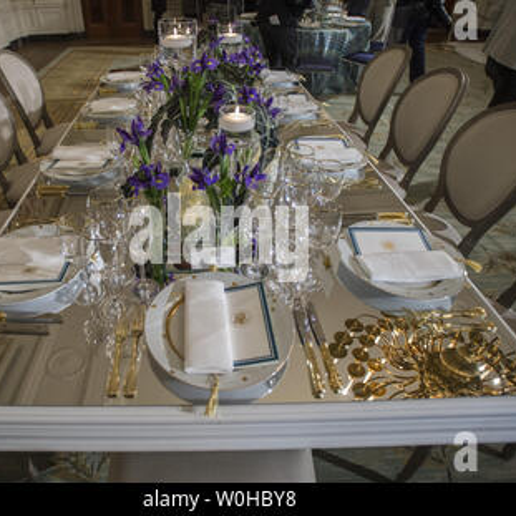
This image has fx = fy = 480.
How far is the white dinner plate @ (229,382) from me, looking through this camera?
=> About 88.4 cm
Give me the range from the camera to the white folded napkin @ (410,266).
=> About 113.0 cm
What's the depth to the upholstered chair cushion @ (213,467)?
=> About 109.3 cm
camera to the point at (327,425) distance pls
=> About 88.8 cm
